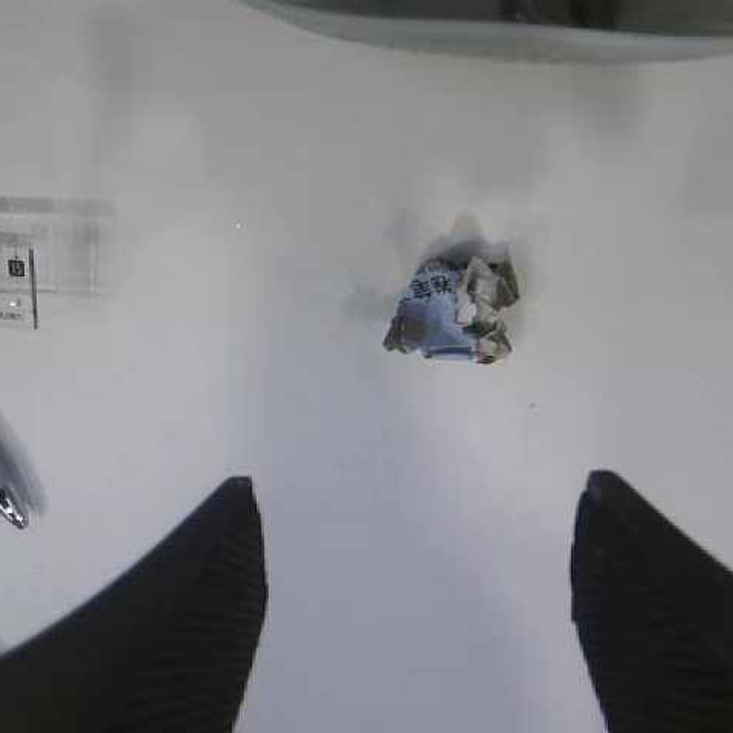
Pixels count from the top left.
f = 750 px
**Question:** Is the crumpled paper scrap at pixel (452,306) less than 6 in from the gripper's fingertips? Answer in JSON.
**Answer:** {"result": true}

